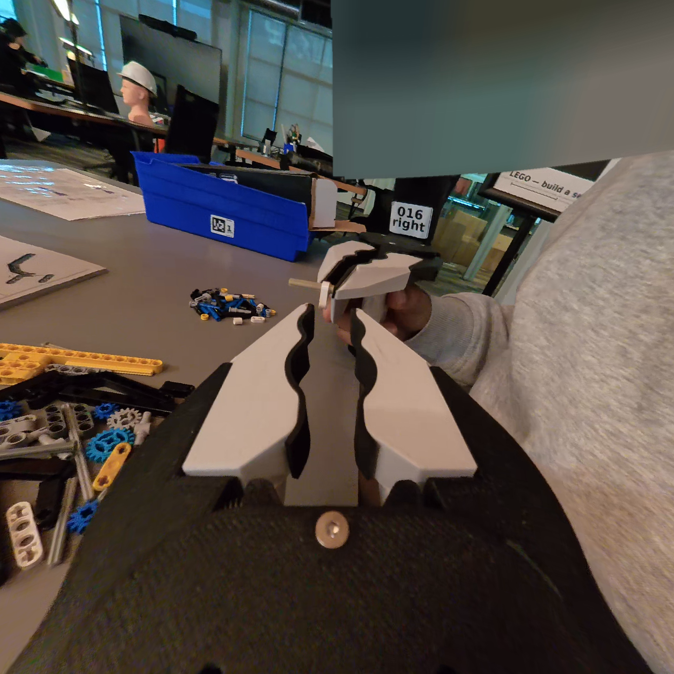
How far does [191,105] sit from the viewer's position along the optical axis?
1.947 m

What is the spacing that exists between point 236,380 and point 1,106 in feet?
8.701

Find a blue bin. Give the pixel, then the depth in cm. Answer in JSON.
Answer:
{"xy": [226, 211], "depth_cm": 47.2}

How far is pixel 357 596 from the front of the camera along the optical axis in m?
0.043

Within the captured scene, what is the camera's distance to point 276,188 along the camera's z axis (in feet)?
1.634

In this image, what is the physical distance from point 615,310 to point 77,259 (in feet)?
1.610

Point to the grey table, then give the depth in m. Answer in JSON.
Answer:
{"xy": [146, 277], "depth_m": 0.338}

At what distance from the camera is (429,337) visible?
0.298 m

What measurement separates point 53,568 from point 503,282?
124.10 inches

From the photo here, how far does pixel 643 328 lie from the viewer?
0.509 feet

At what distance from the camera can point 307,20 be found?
4568 mm

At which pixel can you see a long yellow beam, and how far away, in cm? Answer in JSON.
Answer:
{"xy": [91, 359], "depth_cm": 20.6}

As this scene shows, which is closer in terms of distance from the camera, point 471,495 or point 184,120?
point 471,495

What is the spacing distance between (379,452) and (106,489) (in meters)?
0.158

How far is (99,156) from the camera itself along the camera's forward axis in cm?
394.0

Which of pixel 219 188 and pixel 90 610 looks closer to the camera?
pixel 90 610

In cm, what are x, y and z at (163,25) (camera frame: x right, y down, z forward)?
(-268.1, -480.1, 435.8)

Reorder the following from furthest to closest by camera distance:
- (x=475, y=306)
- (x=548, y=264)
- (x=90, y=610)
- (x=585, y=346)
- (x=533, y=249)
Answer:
(x=533, y=249), (x=475, y=306), (x=548, y=264), (x=585, y=346), (x=90, y=610)

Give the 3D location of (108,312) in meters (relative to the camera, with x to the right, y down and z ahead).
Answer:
(-0.216, -0.023, 0.267)

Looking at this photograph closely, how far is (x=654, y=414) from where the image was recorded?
138mm
